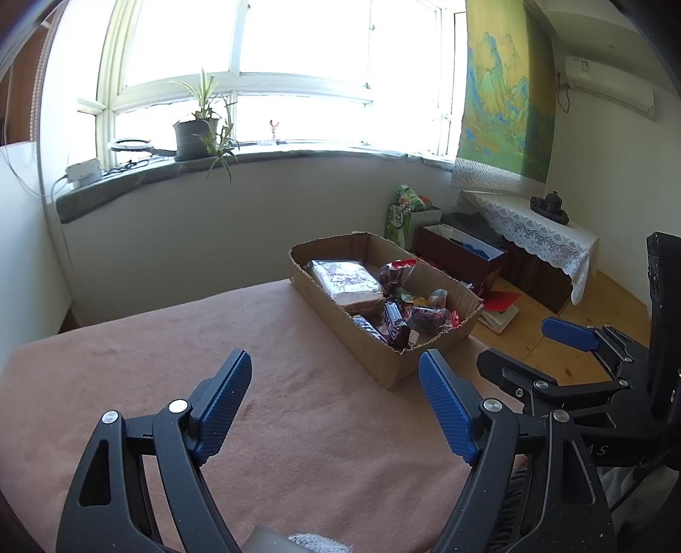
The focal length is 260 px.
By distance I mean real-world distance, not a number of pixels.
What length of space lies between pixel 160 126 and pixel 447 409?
1557mm

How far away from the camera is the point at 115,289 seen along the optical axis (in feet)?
1.926

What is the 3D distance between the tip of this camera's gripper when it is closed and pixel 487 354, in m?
0.090

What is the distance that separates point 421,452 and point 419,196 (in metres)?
0.991

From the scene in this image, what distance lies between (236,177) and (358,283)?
0.518m

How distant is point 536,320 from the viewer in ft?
2.549

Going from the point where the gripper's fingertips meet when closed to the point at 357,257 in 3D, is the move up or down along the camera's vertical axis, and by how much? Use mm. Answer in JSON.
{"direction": "up", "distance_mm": 83}

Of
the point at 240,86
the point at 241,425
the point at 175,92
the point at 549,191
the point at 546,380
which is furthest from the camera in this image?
the point at 549,191

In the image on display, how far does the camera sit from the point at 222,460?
180 mm

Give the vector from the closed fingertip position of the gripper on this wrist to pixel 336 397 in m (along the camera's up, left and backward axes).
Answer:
(-0.084, -0.001, -0.125)

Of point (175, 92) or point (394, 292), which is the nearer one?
point (394, 292)

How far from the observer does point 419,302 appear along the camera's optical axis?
0.371 m

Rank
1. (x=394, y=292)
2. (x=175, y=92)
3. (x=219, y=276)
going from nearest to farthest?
1. (x=394, y=292)
2. (x=219, y=276)
3. (x=175, y=92)

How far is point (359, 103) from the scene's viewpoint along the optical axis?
56.70 inches

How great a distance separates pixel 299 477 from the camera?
0.177 meters

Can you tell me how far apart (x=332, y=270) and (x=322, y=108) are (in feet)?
4.676

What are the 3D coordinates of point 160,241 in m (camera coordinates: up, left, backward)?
(0.116, 0.495, -0.614)

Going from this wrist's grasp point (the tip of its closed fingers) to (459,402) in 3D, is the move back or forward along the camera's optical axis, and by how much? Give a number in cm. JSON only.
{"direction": "back", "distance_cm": 5.6}

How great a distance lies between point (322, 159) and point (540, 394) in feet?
2.666

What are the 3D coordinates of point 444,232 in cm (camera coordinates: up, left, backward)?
(20.2, -43.3, -96.3)

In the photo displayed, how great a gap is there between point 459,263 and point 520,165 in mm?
1169

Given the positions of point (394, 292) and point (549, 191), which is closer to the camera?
point (394, 292)

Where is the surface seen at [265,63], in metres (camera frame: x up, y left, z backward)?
(1.261, 0.402, -1.070)

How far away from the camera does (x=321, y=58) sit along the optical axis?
118.4 cm

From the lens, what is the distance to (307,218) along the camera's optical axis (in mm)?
833

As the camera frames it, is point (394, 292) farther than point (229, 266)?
No

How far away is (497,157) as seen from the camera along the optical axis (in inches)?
44.20
